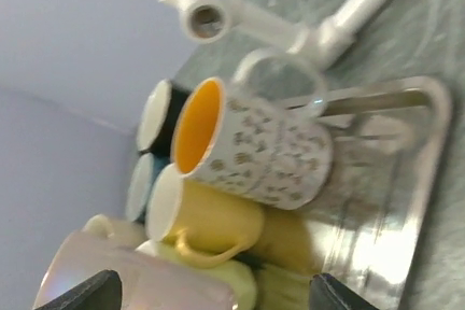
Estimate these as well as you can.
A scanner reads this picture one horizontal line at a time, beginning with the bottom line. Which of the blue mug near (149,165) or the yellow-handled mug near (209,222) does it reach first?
the yellow-handled mug
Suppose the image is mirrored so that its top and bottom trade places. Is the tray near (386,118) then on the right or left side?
right
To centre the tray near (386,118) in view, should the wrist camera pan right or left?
right
